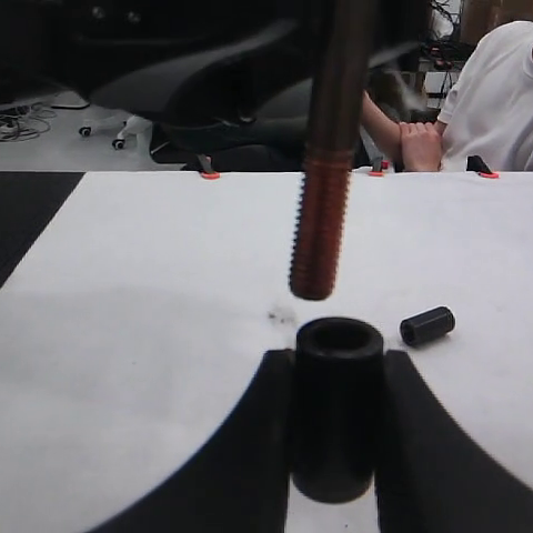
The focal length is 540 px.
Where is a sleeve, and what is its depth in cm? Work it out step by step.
Location: (338, 411)
Opposite edges: (331, 503), (342, 317)
Span in the image = √((342 − 331)² + (503 − 317)²) = 186 px
Physical span ≈ 3.6 cm
Distance from the camera = focal length × physical span ÷ span in the image = 540 × 3.6 ÷ 186 = 10.5 cm
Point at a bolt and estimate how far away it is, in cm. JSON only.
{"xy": [319, 239], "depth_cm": 9.1}
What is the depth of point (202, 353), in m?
0.323
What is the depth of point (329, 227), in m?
0.091
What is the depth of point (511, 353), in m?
0.336
